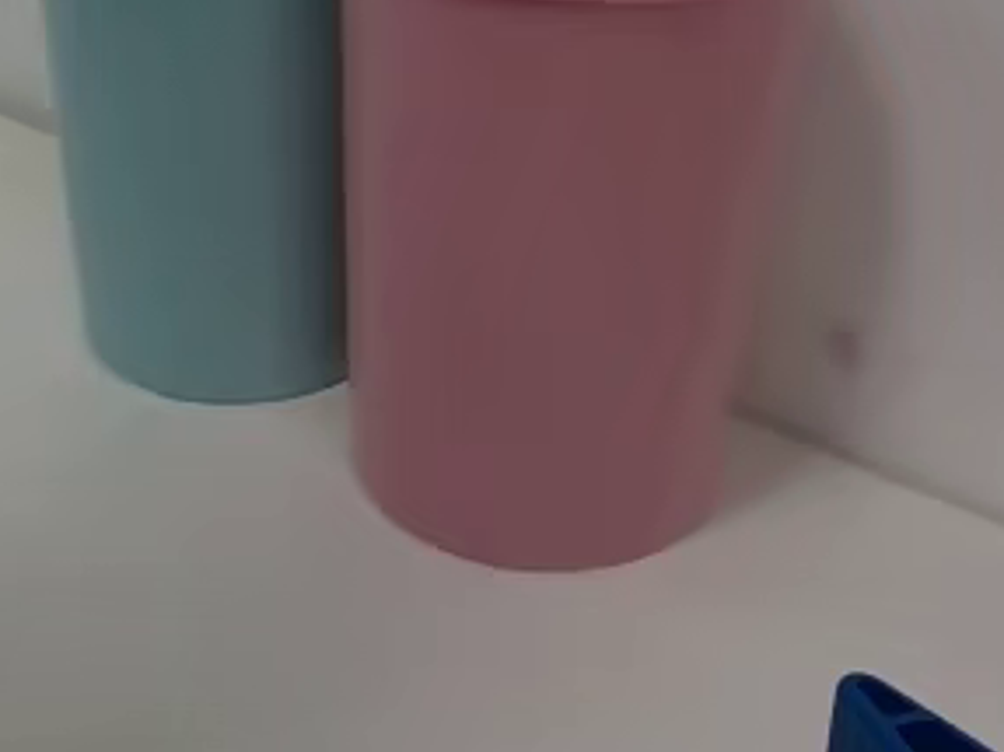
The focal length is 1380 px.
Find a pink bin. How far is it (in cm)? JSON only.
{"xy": [561, 148], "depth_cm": 42.1}
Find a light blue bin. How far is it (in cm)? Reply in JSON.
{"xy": [187, 1], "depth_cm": 50.6}
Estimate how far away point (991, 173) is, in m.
0.492
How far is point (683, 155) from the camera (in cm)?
42.6
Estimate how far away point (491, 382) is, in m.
0.476
